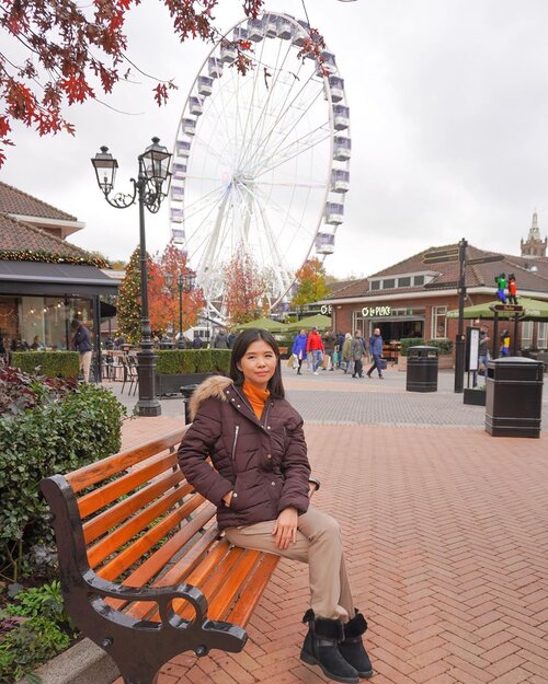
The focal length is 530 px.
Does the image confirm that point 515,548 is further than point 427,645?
Yes

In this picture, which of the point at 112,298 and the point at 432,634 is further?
the point at 112,298

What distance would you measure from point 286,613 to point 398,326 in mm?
31057

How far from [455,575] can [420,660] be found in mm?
1026

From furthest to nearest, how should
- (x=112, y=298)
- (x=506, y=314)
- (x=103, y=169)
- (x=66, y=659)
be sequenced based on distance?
(x=112, y=298), (x=506, y=314), (x=103, y=169), (x=66, y=659)

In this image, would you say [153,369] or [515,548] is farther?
[153,369]

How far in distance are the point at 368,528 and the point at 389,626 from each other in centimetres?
144

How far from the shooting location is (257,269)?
142 ft

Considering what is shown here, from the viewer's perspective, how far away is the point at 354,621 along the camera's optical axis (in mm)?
2389

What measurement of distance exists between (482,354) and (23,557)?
1550 centimetres

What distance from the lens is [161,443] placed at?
290 centimetres

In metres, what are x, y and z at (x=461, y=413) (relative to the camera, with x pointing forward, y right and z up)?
(10.52, 3.75, -1.42)

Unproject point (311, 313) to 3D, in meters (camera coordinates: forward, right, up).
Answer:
(45.19, 3.24, 2.44)

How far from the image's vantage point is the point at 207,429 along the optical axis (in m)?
2.54

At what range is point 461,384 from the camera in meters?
14.2

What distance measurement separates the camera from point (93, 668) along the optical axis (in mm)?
2146

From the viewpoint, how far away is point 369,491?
16.9 feet

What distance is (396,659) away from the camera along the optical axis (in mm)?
2479

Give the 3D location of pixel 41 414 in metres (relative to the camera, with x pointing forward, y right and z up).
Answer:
(2.96, -1.31, -0.41)

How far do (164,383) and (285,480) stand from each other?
10.3 metres

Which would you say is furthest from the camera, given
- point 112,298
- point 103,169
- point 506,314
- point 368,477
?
point 112,298

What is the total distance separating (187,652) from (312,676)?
0.60 meters

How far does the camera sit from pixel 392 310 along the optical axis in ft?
105
